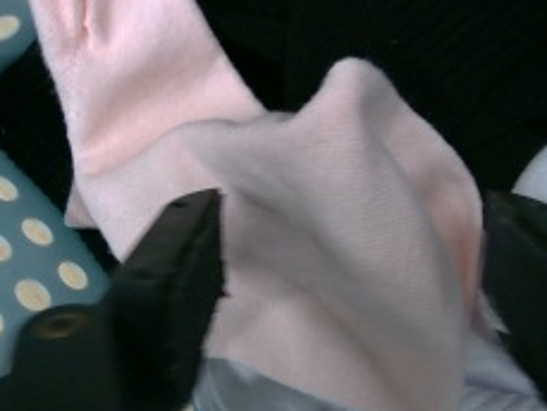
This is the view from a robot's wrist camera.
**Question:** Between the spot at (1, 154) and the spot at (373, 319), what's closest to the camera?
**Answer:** The spot at (373, 319).

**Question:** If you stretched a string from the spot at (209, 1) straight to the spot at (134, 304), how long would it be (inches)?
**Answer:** Approx. 3.4 in.

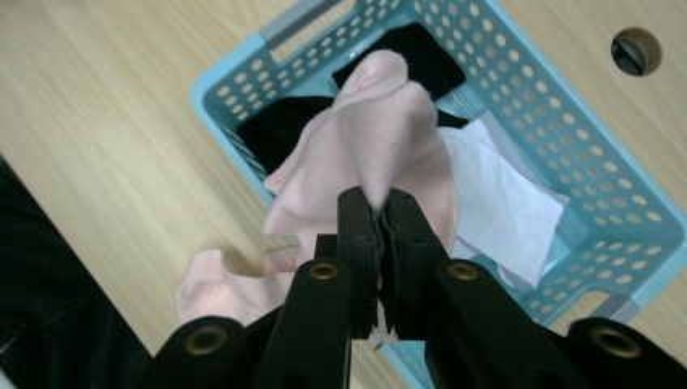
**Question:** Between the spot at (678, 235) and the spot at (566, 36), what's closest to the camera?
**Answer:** The spot at (678, 235).

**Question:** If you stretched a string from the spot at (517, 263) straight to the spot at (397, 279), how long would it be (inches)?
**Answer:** Approx. 9.5 in.

